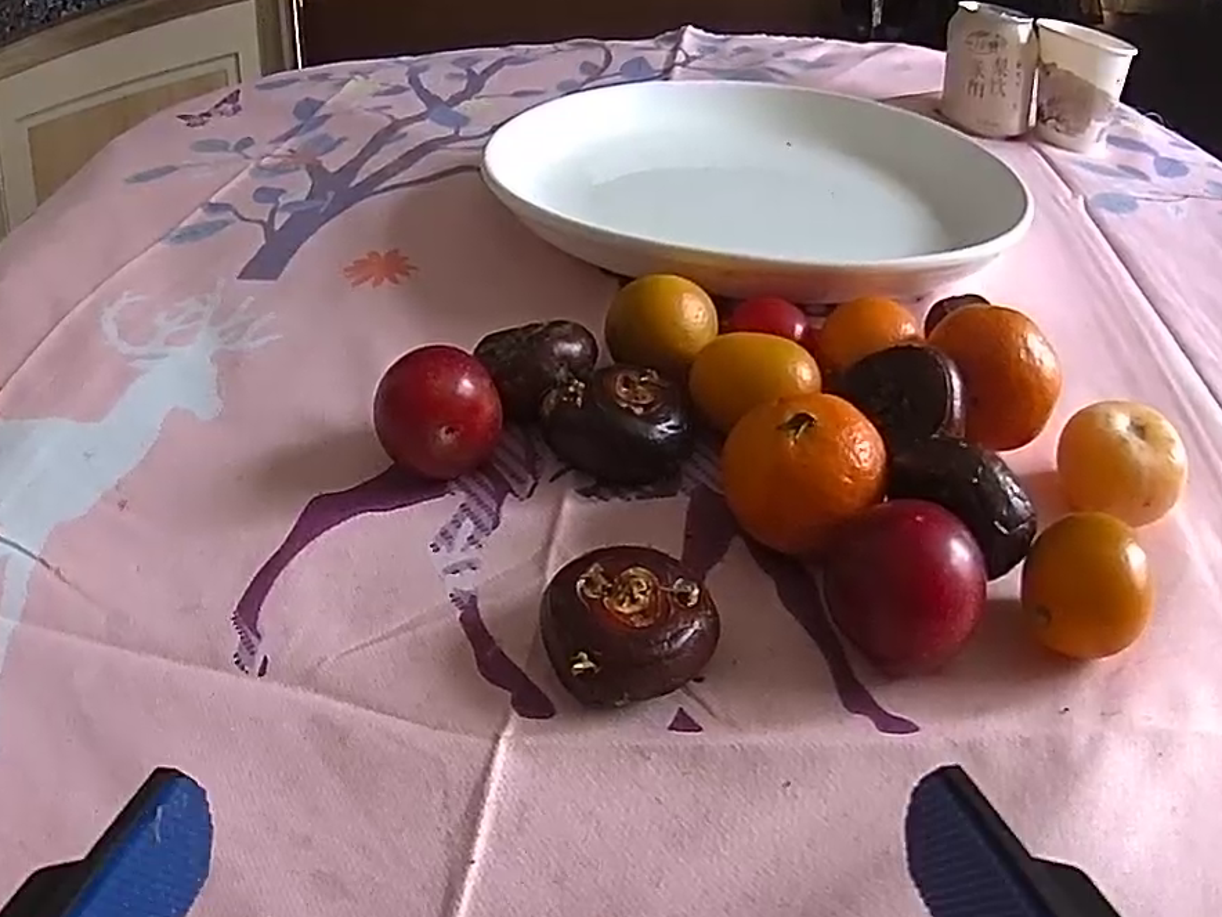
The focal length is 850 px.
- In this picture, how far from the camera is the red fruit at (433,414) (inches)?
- 9.4 in.
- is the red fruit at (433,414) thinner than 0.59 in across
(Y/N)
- N.
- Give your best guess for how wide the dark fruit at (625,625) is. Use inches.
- 1.5 in.
